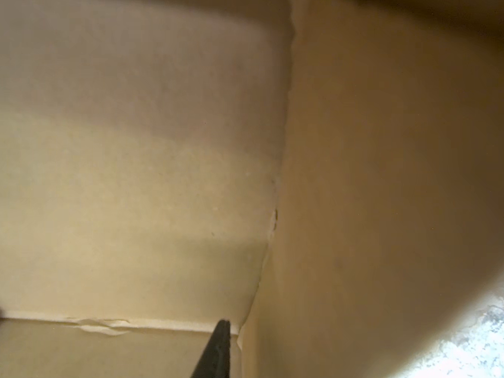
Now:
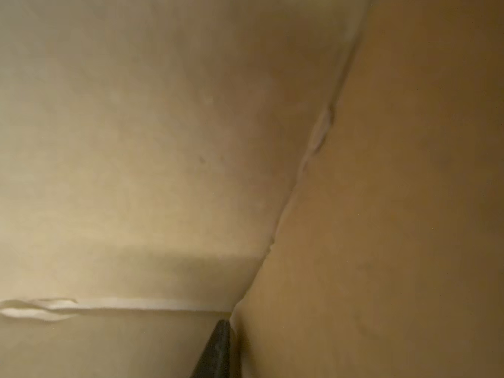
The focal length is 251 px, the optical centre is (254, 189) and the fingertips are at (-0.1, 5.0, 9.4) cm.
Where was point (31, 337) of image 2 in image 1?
[100, 346]
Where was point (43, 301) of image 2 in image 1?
[107, 321]
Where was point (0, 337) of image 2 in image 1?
[81, 345]
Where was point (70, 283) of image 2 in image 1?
[125, 307]
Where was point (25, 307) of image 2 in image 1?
[95, 324]
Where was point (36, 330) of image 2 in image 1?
[103, 340]
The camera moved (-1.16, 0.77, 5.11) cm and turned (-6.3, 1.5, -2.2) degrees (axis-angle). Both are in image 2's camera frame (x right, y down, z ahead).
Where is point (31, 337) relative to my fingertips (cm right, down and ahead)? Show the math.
In image 1: (100, 346)
Lens distortion: small
With the camera's turn undone = (100, 346) rotated by (6.3, -1.5, 2.2) degrees = (95, 306)
Disparity in x = 95 - 31 = 64 px
Pixels from centre = 95 - 254 = -159 px
Depth = (focal length * move right - pixels from centre * move ahead) / disparity = (251 * (-1.16) - (-159) * 5.11) / 64 = (-291.16 - (-812.49)) / 64 = 521.33 / 64 = 8.1 cm
Right of the camera ~ -7.2 cm
Down from the camera ~ 4.5 cm
From the fingertips = (right, down, depth) - fingertips = (-7.2, 4.5, 8.1) - (-0.1, 5.0, 9.4) = (-7.1, -0.5, -1.3) cm
Is that point where the fingertips would close? no
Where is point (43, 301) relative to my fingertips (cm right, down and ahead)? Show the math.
In image 1: (107, 321)
Lens distortion: small
With the camera's turn undone = (107, 321) rotated by (6.3, -1.5, 2.2) degrees = (101, 284)
Disparity in x = 101 - 43 = 58 px
Pixels from centre = 101 - 254 = -153 px
Depth = (focal length * move right - pixels from centre * move ahead) / disparity = (251 * (-1.16) - (-153) * 5.11) / 58 = (-291.16 - (-781.83)) / 58 = 490.67 / 58 = 8.5 cm
Right of the camera ~ -7.1 cm
Down from the camera ~ 3.6 cm
From the fingertips = (right, down, depth) - fingertips = (-7.1, 3.6, 8.5) - (-0.1, 5.0, 9.4) = (-7.0, -1.4, -0.9) cm
Is that point where the fingertips would close? no
